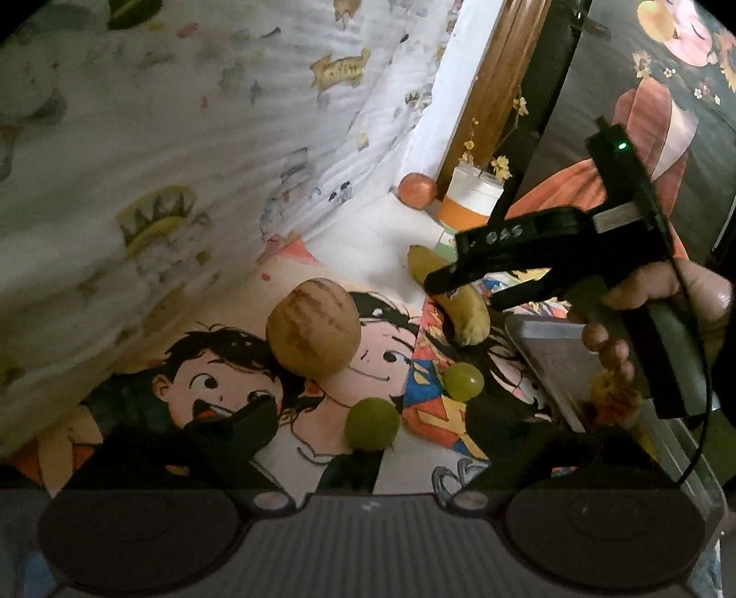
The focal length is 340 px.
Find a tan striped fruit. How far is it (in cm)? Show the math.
Pixel: (313, 330)
Endpoints: (281, 364), (351, 298)
Apparent span = sqrt((351 - 281)^2 + (364 - 298)^2) = 96 px
Actual span: about 4.9 cm
Depth = focal length * actual span / apparent span = 340 * 4.9 / 96 = 17.4 cm
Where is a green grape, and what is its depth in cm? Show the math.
Pixel: (461, 378)
Endpoints: (446, 390), (480, 371)
Apparent span = sqrt((480 - 446)^2 + (390 - 371)^2) = 39 px
Actual span: about 2.4 cm
Depth = focal length * actual span / apparent span = 340 * 2.4 / 39 = 20.9 cm
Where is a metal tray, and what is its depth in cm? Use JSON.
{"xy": [550, 345], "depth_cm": 31.0}
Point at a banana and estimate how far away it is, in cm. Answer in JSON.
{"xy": [466, 308], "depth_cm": 26.2}
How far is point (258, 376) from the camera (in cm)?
17.3
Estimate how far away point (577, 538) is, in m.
0.04
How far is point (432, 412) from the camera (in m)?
0.19
